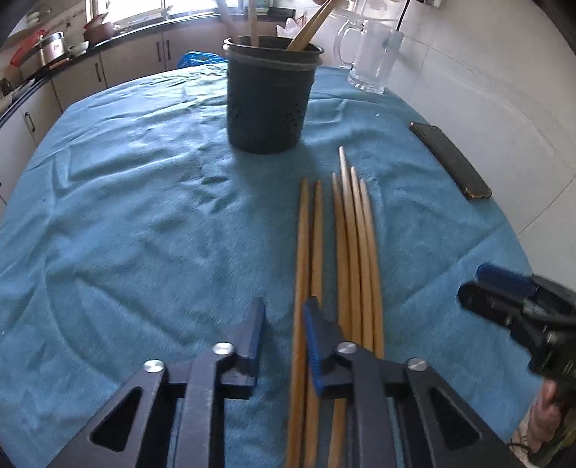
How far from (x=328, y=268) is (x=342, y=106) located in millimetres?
260

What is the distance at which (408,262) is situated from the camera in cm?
16.6

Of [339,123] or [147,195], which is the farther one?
[339,123]

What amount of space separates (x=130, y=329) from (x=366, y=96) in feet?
1.488

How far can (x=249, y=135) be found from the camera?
19.0 cm

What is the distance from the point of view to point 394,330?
0.133 m

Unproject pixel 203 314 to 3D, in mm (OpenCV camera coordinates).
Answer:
(-49, 47, 123)

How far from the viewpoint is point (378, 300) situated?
14.0cm

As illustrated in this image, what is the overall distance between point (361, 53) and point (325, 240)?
0.402 metres

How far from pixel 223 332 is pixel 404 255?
0.476 ft

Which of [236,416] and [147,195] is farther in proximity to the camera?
[147,195]

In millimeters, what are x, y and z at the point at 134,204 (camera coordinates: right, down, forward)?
(-125, -26, 157)

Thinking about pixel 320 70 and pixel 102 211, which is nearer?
pixel 102 211

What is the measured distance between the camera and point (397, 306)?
0.473ft

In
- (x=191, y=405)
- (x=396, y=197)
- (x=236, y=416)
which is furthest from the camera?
(x=396, y=197)

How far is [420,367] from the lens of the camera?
2.43 inches

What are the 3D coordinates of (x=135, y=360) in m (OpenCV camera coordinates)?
(-0.090, 0.073, 0.099)

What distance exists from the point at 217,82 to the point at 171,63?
3.415ft

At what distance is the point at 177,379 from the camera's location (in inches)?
2.40

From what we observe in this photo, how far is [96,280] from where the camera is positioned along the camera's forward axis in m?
0.118

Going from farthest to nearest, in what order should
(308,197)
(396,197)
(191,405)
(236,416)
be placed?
(396,197) > (308,197) > (236,416) > (191,405)

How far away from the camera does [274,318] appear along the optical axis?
0.129 m

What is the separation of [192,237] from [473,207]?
32.3 cm
